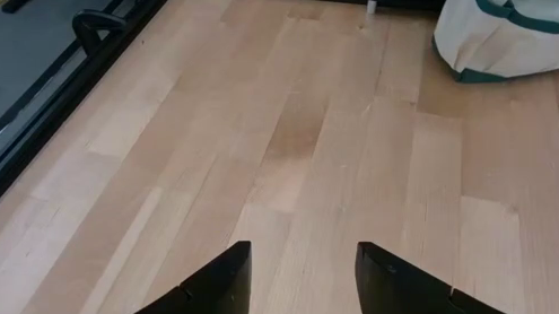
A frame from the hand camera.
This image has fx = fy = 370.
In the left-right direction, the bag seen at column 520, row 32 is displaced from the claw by 24 cm right.
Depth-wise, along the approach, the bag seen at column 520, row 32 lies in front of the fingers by 29 cm.
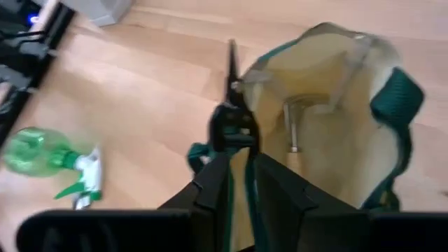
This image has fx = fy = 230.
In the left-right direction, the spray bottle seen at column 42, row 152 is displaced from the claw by 32 cm left.
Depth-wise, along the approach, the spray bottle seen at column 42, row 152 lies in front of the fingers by 25 cm.
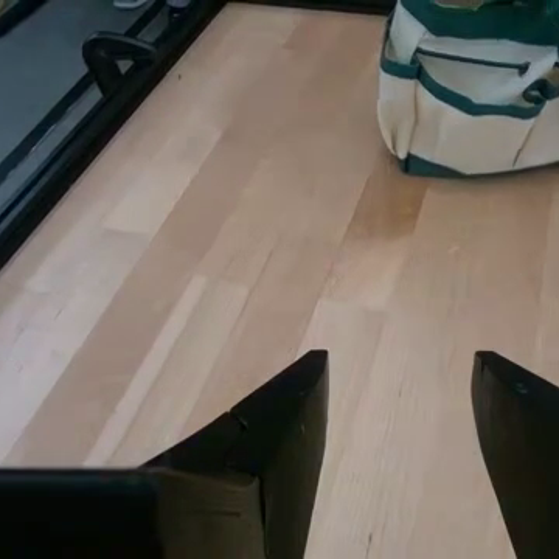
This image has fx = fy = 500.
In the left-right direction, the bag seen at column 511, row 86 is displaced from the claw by 9 cm right.
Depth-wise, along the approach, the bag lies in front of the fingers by 24 cm.
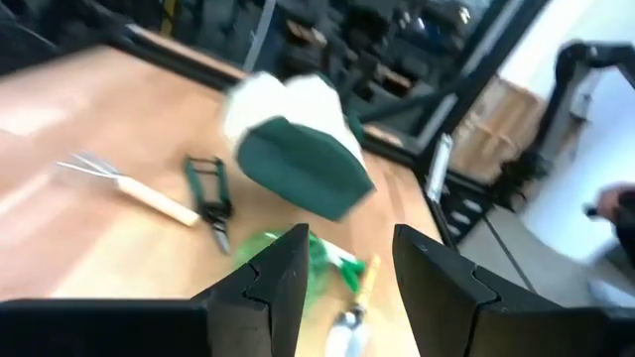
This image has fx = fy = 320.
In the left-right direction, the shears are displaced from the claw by 16 cm left.
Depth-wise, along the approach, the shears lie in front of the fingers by 29 cm.
